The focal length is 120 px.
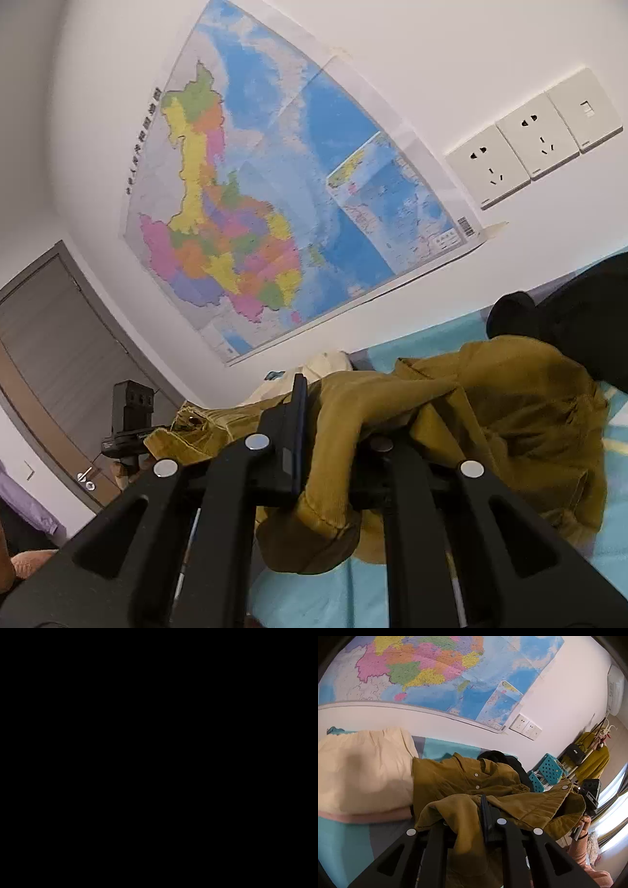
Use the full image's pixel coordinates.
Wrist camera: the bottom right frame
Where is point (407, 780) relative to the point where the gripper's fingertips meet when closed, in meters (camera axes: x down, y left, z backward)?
(-0.006, 0.145, -0.104)

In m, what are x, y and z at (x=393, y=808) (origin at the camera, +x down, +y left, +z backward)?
(0.080, 0.161, -0.194)

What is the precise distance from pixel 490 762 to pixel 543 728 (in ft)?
1.36

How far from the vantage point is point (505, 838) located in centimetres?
6.3

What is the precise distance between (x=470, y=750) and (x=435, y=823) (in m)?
0.47

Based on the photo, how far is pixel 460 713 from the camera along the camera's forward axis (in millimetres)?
384

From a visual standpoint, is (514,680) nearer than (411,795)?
No

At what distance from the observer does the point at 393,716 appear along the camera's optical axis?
292 mm

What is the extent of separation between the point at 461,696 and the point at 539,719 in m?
0.44

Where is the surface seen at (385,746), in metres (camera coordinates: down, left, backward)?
(-0.050, 0.203, -0.219)

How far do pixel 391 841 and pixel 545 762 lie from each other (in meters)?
1.06

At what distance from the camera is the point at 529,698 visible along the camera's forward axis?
1.308 ft

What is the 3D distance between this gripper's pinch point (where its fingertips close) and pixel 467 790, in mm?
242

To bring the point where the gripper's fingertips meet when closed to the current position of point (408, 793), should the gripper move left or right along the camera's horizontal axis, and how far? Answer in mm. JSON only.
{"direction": "left", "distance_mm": 136}

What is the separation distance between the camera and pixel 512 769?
0.48 meters

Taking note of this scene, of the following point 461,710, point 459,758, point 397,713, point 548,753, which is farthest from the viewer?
point 548,753

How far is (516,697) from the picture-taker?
1.260 ft

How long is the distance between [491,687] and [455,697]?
0.12 metres

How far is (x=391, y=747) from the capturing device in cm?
23.3

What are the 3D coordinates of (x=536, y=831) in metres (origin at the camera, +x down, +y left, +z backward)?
(0.043, -0.043, -0.064)

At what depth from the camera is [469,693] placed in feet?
1.07

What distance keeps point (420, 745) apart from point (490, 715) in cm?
29.3

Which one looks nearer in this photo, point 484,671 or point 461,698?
point 484,671

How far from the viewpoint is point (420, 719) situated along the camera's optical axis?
13.57 inches

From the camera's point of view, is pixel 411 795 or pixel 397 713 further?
pixel 397 713

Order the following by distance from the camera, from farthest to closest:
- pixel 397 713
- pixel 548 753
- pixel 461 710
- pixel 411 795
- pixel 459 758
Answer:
pixel 548 753 > pixel 459 758 > pixel 461 710 > pixel 397 713 > pixel 411 795

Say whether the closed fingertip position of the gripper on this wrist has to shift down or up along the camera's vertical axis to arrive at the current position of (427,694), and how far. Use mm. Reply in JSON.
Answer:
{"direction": "up", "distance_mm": 250}
